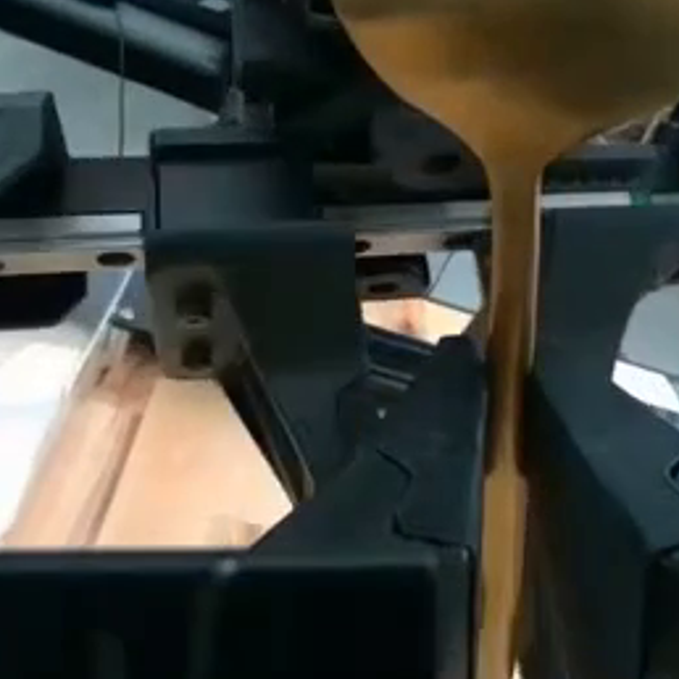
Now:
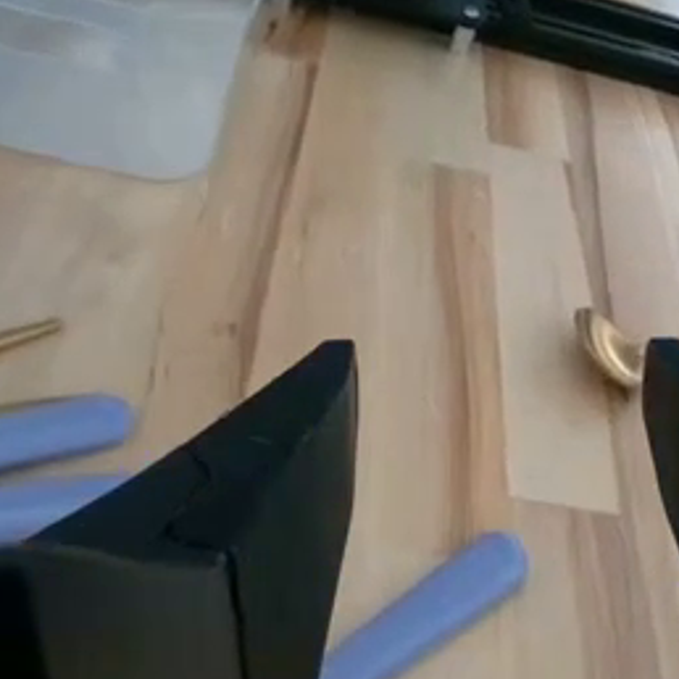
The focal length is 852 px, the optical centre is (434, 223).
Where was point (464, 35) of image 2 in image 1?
hidden
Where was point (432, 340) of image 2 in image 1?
out of view
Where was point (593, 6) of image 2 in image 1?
[420, 354]
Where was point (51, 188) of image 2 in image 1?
out of view
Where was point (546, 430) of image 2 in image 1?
out of view
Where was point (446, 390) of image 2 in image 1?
out of view
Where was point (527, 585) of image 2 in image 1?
out of view
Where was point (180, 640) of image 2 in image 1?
on the gripper
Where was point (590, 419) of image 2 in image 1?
out of view
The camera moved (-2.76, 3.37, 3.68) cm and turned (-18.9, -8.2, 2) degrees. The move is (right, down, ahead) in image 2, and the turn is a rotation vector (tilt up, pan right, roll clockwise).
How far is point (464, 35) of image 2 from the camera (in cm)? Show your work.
In image 1: hidden, so can't triangulate
Estimated depth ≈ 49.1 cm
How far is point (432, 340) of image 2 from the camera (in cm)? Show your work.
In image 1: out of view, so can't triangulate
Estimated depth ≈ 32.9 cm
